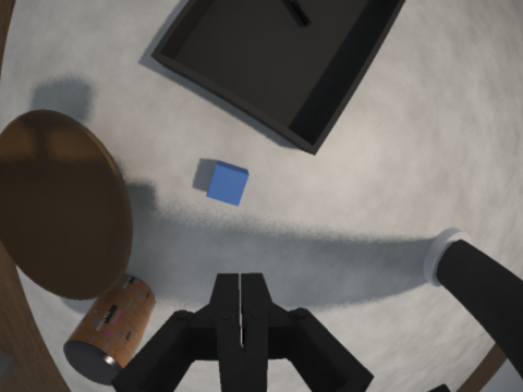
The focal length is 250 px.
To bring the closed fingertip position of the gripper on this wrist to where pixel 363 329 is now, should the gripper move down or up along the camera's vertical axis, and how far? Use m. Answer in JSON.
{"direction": "down", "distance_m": 0.152}

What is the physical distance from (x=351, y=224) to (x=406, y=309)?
198 mm

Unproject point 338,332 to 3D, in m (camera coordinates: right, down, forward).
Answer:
(0.116, 0.194, 0.317)

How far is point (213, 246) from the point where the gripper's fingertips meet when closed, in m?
0.15

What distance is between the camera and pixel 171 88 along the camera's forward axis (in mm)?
214

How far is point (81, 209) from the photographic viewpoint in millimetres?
230

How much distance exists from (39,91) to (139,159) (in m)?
0.16

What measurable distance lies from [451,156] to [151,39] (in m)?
0.37

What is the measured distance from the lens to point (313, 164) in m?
0.25

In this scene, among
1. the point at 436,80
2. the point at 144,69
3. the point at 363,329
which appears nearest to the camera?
the point at 144,69

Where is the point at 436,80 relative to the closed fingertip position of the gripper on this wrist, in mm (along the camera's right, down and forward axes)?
(227, -181, 123)

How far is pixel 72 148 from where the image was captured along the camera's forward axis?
206 millimetres

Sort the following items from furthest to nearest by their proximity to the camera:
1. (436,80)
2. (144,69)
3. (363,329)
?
1. (363,329)
2. (436,80)
3. (144,69)

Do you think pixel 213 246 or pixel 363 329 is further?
pixel 363 329

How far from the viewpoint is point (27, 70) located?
0.18m

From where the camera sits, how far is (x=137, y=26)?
191 mm

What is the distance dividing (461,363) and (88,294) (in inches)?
33.60

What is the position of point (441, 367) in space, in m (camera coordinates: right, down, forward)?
(0.466, 0.417, 0.415)

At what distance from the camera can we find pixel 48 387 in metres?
1.17

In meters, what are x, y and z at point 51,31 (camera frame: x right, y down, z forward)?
(-0.234, -0.193, 0.173)

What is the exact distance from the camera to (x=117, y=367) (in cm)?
15.4

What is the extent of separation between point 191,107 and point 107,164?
98 mm

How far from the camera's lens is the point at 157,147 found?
227mm

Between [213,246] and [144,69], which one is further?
[213,246]

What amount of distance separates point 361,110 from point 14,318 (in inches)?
81.41

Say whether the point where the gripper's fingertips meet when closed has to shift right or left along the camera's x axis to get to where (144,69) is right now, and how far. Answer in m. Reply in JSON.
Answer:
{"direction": "left", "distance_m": 0.101}
